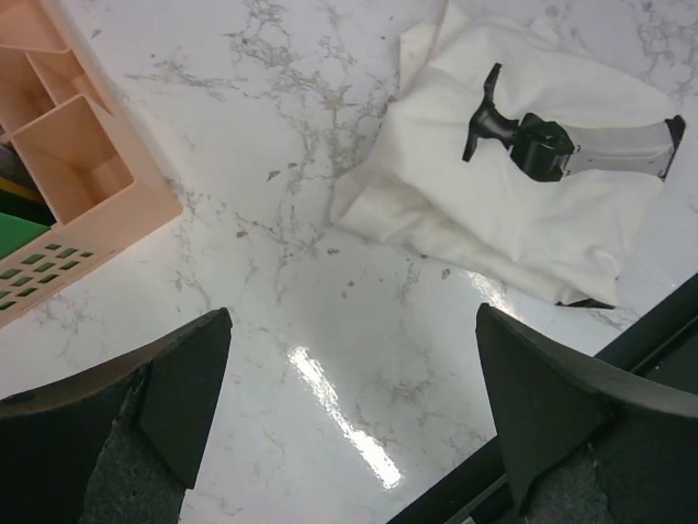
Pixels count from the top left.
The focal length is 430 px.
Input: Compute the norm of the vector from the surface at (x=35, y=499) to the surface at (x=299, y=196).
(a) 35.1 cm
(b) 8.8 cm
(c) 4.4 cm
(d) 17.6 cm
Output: (a) 35.1 cm
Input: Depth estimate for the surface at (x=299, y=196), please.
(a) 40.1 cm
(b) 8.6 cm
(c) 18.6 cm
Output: (a) 40.1 cm
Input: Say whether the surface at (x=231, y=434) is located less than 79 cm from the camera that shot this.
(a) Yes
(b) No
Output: (a) Yes
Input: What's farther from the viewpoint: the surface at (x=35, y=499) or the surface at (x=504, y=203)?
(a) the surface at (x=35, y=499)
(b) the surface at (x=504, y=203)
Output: (b) the surface at (x=504, y=203)
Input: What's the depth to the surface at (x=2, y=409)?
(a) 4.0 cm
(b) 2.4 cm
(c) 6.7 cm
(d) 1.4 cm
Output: (c) 6.7 cm
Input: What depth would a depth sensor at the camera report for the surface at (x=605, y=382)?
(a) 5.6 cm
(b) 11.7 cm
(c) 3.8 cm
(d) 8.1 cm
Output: (d) 8.1 cm
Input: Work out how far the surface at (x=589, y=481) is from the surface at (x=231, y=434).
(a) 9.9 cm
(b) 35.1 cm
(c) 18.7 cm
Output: (b) 35.1 cm
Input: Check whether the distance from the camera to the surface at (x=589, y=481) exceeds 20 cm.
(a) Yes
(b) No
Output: (b) No
